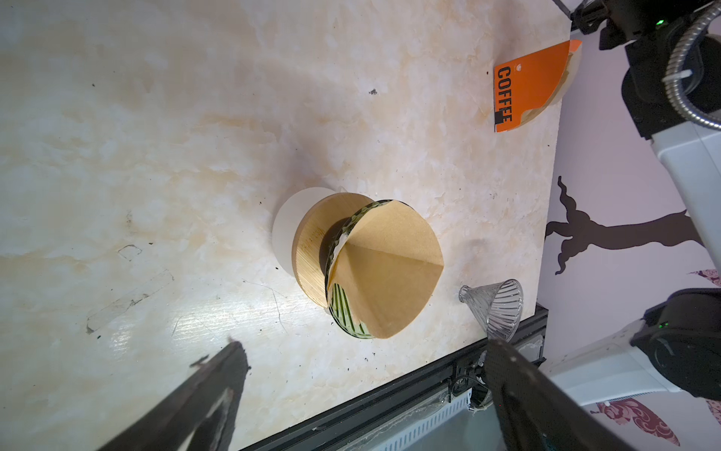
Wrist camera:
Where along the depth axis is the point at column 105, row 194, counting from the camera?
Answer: 8.2 inches
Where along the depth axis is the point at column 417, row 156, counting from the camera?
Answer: 15.4 inches
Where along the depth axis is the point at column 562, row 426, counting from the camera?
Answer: 2.4 inches
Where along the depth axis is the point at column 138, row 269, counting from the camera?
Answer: 8.8 inches
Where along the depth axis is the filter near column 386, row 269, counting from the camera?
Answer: 8.7 inches
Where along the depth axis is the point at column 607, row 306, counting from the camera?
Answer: 24.4 inches
